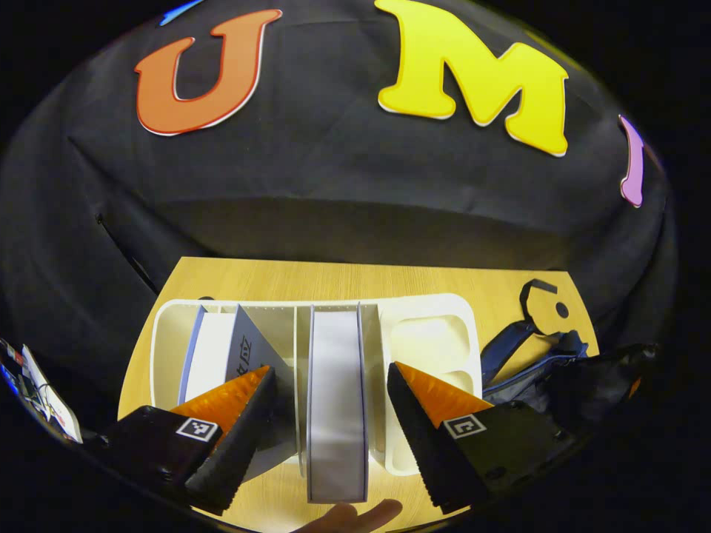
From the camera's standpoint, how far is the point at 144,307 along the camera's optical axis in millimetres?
515

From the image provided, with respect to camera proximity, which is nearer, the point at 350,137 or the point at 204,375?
the point at 204,375

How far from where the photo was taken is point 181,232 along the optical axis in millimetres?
408

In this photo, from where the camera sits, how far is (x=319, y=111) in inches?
9.84

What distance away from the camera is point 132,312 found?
469 mm

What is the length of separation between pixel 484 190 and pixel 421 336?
0.307 meters

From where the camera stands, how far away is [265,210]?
14.64 inches

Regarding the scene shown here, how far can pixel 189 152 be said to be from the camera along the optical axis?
265 mm

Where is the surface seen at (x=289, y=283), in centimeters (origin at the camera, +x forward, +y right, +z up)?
(44.6, -13.0, -3.7)

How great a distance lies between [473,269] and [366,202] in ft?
1.067

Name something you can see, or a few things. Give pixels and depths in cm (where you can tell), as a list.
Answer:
- upright book [337,400]: 10.6 cm
- white bookshelf [421,311]: 21.2 cm
- wooden table [332,277]: 46.5 cm
- schoolbag [546,388]

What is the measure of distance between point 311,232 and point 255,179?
14.8 cm

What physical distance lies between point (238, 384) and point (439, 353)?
0.581ft

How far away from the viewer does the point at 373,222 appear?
400mm

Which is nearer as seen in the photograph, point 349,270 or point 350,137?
point 350,137

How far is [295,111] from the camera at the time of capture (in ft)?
0.809

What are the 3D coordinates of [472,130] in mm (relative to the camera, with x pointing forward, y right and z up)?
(263, 182, 230)
